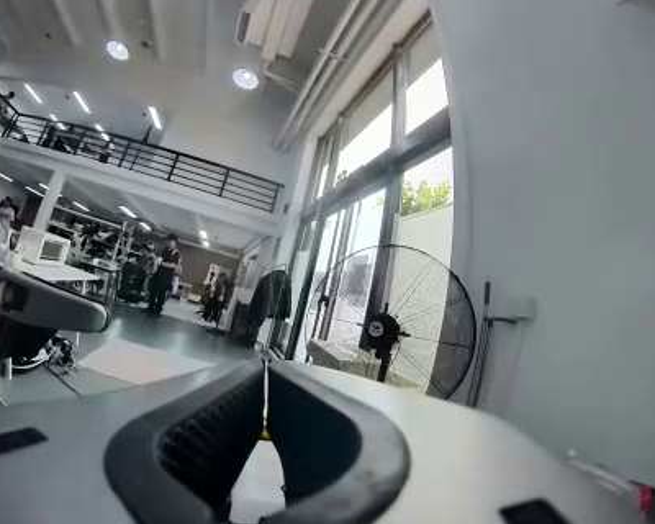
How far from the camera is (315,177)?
5301mm

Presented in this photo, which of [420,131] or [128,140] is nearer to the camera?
[420,131]

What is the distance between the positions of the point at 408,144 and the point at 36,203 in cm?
779.6

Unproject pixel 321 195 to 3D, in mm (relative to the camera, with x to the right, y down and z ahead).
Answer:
(-78, -1156, 4251)

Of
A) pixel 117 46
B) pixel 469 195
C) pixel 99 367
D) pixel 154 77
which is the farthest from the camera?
pixel 154 77

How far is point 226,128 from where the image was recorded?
5361mm

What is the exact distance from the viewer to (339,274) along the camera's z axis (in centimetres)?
305.9

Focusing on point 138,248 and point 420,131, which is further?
point 138,248

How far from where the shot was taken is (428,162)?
85.21 inches

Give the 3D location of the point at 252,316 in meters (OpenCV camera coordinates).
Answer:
(-1.258, 0.972, 4.103)

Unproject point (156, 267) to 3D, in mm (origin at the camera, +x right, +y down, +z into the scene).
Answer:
(-3727, 191, 4591)

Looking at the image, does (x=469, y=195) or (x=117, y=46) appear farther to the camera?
(x=117, y=46)

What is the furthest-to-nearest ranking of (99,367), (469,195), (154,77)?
1. (154,77)
2. (99,367)
3. (469,195)

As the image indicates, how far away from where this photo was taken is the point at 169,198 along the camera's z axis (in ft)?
15.776

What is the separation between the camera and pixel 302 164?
5350 millimetres

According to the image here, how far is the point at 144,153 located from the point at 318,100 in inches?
170.57

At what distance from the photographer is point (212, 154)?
532.3 centimetres

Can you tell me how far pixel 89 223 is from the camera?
410.8 cm

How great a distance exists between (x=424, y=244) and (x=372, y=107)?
2.697 metres

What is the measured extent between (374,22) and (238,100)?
13.150 feet

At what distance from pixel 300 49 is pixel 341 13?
45.33 inches

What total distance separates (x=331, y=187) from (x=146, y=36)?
5.577 m

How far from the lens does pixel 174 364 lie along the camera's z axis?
249.9 cm
